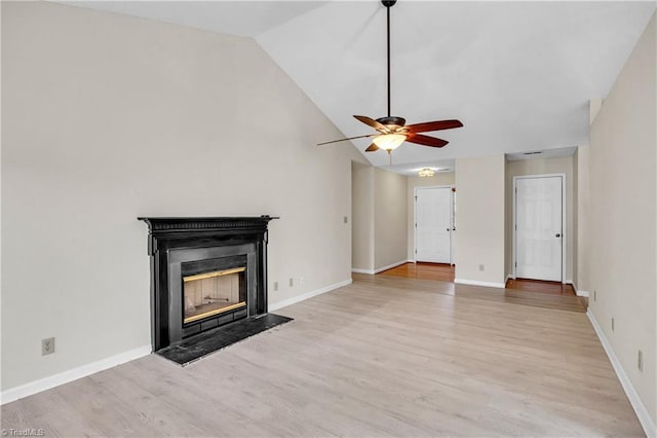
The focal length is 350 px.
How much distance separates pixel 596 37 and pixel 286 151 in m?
3.47

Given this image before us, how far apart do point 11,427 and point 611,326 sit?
4.57 metres

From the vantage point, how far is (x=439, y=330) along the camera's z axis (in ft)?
12.4

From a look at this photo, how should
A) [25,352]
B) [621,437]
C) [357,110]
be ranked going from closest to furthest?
[621,437]
[25,352]
[357,110]

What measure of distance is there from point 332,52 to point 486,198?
3667 mm

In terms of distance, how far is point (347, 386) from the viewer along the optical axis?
2.60 m

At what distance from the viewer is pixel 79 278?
109 inches

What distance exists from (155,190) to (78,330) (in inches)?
51.7

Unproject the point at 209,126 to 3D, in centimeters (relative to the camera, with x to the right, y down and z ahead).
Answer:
(-129, -100, 376)

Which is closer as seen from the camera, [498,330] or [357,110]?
[498,330]

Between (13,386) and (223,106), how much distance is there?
303cm

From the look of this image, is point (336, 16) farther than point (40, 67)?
Yes

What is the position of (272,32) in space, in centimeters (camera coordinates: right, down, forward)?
(-64, -212, 394)

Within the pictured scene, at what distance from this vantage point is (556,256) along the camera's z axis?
6367 millimetres

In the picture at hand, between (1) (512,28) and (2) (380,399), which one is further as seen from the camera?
(1) (512,28)

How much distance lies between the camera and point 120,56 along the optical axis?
3006 mm

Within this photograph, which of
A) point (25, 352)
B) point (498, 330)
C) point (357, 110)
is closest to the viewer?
point (25, 352)

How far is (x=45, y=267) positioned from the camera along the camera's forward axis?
8.48ft

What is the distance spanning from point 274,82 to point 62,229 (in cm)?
296

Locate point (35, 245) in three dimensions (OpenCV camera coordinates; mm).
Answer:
(-2148, 192, 2533)

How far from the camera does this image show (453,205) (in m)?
8.23

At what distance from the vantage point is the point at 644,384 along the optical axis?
213cm

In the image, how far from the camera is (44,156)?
258 centimetres
